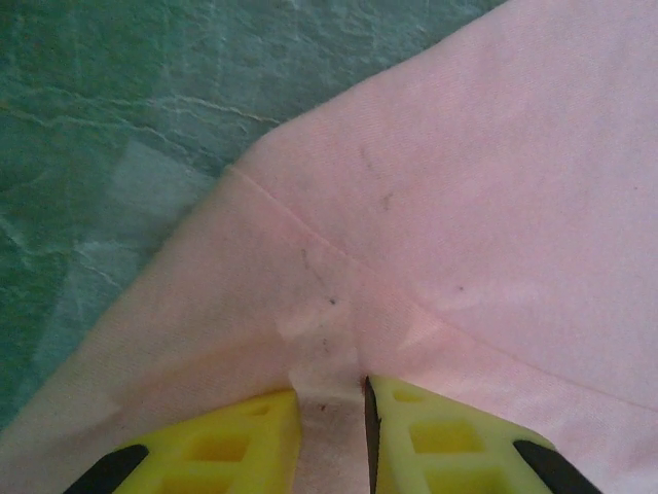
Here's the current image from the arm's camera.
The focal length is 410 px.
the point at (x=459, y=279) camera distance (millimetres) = 106
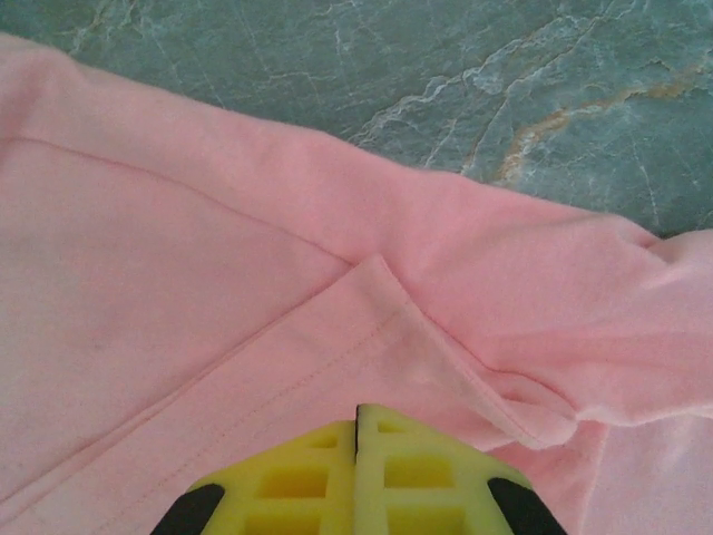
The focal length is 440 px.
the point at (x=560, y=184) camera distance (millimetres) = 148
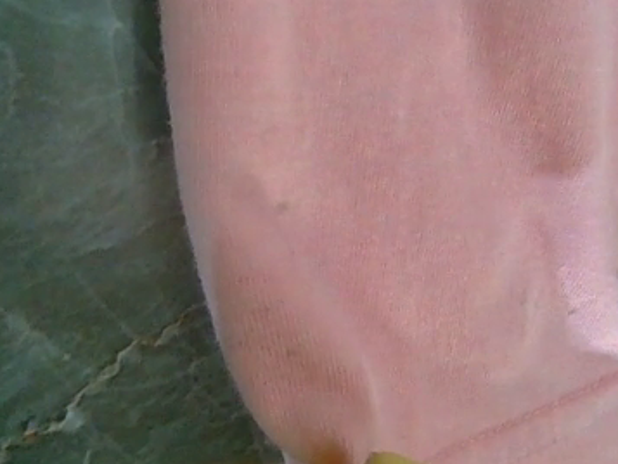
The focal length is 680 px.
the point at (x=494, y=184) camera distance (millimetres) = 107
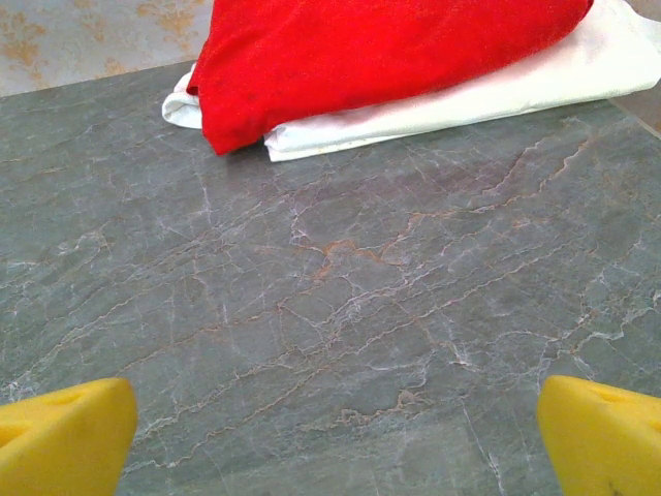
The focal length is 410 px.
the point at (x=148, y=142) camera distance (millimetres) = 286
